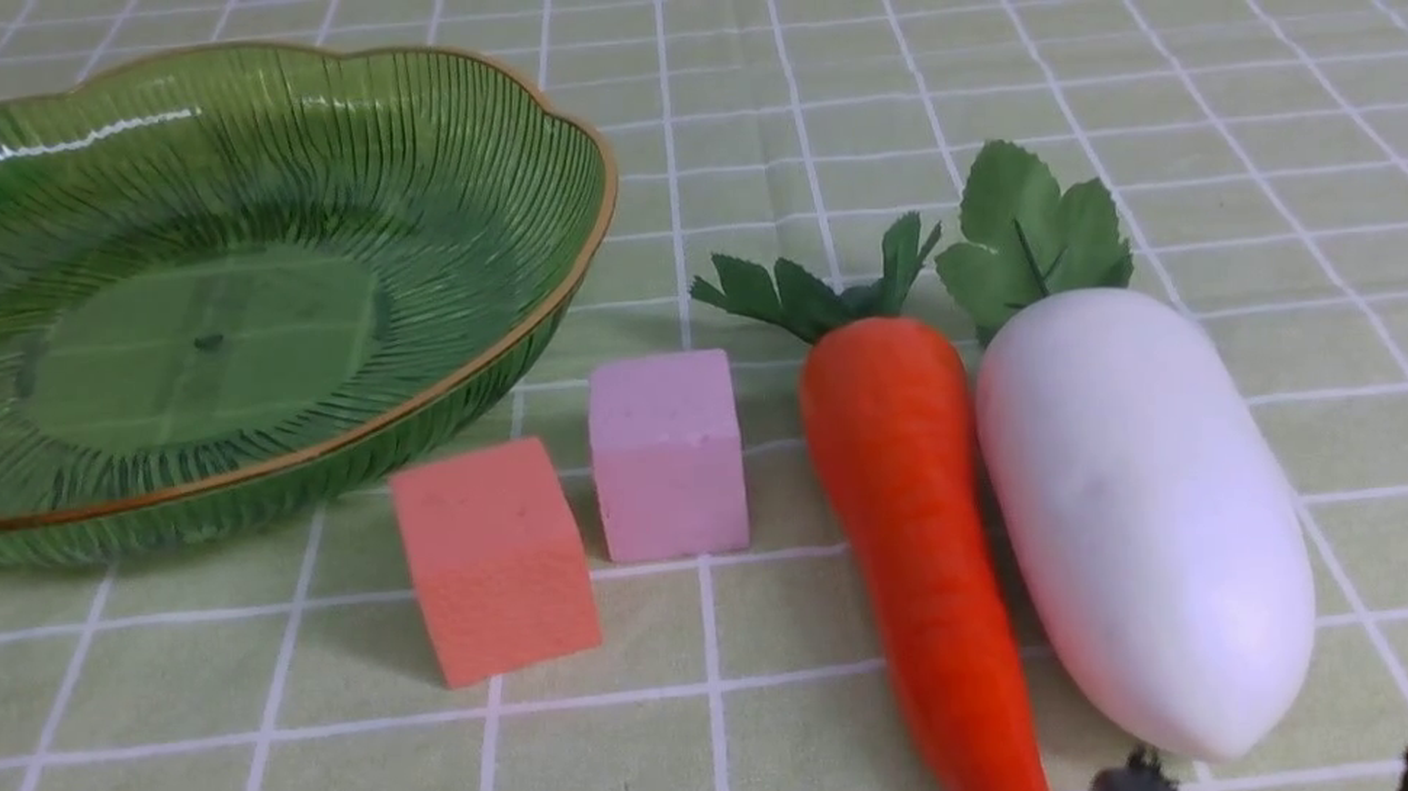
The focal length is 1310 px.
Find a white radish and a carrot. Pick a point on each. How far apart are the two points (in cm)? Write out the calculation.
White radish: pixel (1128, 459), depth ≈ 28.1 cm
Carrot: pixel (884, 386), depth ≈ 32.9 cm
Offset in the image plane ≈ 5.1 cm
Depth offset = 32.9 − 28.1 = 4.8 cm
Straight-line distance = √(offset in the image plane² + depth offset²) = √(5.1² + 4.8²) = 7.0 cm
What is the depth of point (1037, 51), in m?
0.555
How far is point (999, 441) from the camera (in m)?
0.311
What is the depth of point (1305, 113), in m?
0.505
